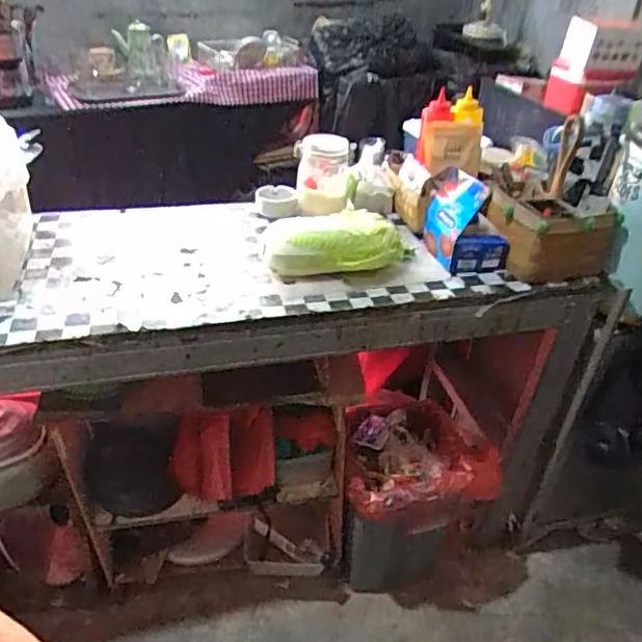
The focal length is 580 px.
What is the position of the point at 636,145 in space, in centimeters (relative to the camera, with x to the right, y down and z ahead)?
(59.0, -32.8, 108.9)

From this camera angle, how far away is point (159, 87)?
90.67 inches

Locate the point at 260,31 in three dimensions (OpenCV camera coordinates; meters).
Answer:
(-0.275, -1.311, 2.636)

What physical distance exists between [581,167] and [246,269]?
79.9cm

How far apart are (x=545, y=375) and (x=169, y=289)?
856 millimetres

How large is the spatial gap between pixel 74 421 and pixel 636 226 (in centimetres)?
111.3

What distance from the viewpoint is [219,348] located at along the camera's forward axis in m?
0.944

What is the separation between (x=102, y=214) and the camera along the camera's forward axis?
1.223 metres

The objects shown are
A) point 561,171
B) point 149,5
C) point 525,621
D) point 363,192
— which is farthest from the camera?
point 149,5

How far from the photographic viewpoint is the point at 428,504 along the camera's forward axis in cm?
122.2

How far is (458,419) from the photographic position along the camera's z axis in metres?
1.437

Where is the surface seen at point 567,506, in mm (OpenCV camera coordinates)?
(634, 476, 1495)

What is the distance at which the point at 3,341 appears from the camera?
844 millimetres

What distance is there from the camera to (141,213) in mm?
1226

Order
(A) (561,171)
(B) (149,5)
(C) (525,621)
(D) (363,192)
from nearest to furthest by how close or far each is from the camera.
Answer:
(A) (561,171), (D) (363,192), (C) (525,621), (B) (149,5)

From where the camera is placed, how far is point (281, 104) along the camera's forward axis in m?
2.514

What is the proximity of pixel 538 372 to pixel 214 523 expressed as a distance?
0.819 meters

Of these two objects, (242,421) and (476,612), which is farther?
(476,612)

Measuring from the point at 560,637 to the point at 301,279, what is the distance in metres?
1.108

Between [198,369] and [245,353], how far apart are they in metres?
0.080

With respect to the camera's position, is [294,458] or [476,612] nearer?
[294,458]

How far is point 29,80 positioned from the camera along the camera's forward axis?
6.754 ft

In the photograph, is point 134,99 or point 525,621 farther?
point 134,99
